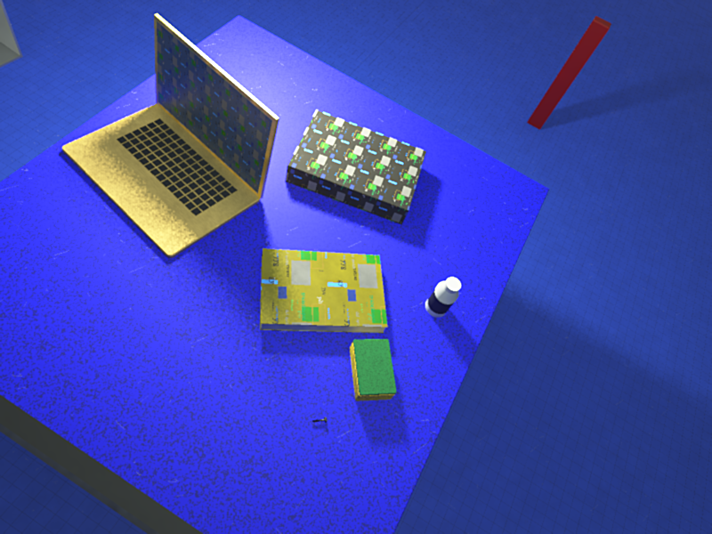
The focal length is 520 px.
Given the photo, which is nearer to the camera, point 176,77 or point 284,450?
point 284,450

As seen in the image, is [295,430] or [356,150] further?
[356,150]

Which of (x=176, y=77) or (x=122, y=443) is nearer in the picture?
(x=122, y=443)

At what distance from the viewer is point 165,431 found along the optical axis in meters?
0.85

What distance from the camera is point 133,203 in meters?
1.05

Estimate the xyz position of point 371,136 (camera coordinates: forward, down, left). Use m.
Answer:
(1.241, -0.311, -0.037)

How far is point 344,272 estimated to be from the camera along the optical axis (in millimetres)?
1056

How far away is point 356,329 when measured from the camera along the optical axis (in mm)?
1016

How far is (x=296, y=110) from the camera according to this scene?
1.31 m

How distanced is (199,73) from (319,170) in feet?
1.01

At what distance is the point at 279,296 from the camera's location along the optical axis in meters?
1.00

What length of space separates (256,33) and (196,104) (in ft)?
1.49

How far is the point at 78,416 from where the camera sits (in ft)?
2.75

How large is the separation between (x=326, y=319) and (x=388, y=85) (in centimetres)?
175.3

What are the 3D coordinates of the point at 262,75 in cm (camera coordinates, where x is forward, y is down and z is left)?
(135.3, -49.9, 24.4)

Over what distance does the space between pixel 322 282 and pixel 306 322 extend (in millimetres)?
95

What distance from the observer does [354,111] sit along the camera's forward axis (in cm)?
135.6

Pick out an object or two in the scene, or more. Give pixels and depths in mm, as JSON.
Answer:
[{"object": "sponge", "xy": [372, 369], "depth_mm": 948}, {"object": "book", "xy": [321, 292], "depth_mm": 1021}, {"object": "bottle", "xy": [443, 297], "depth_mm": 1022}, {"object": "laptop", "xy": [182, 149], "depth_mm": 1152}]
